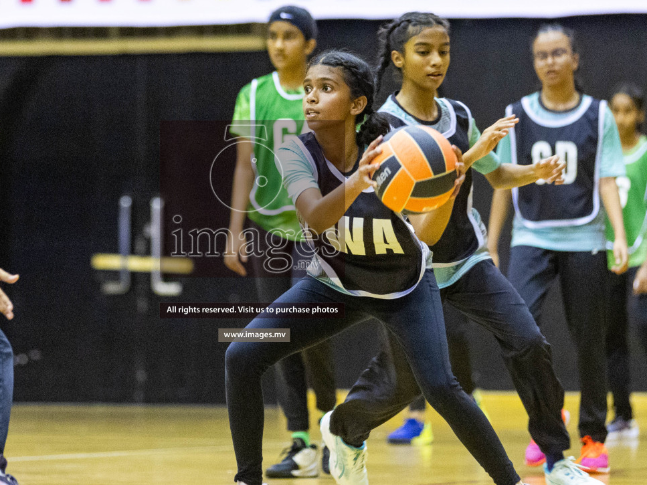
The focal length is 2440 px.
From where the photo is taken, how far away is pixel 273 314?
7117 millimetres

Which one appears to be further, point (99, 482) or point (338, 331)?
point (99, 482)

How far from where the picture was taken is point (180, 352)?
18.3 metres

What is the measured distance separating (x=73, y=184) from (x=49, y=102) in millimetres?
654

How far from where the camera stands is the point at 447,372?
703cm

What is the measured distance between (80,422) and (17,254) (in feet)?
9.76

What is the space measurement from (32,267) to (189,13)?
418cm

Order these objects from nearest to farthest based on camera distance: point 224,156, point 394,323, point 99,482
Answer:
1. point 394,323
2. point 99,482
3. point 224,156

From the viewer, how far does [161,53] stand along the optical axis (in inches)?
712

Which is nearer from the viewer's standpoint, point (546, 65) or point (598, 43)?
point (546, 65)

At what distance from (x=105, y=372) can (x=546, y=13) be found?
552 centimetres

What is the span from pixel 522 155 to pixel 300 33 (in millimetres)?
1348

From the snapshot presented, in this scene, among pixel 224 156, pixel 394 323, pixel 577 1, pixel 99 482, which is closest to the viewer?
pixel 394 323

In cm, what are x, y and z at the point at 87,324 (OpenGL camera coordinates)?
(-179, -62, -1851)

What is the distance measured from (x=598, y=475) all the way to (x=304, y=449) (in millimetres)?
1248

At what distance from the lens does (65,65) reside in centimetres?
1843

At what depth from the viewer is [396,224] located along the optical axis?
711 centimetres

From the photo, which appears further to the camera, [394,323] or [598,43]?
[598,43]

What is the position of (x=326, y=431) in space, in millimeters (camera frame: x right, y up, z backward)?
(9, -647, -8335)

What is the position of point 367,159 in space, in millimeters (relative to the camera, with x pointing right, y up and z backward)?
(119, 224, -6576)

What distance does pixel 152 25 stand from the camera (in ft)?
53.7

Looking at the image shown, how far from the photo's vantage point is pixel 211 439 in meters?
13.8

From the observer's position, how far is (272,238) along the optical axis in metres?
11.3
